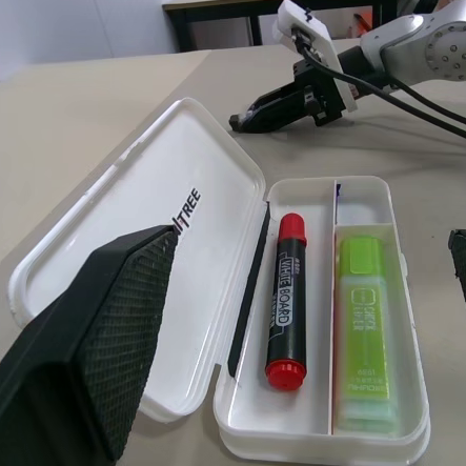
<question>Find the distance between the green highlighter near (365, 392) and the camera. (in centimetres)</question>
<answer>17.1 cm.</answer>
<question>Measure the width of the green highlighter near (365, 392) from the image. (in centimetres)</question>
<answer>2.4 cm.</answer>
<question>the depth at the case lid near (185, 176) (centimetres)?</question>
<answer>23.2 cm.</answer>
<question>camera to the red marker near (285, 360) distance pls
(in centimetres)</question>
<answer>18.0 cm.</answer>
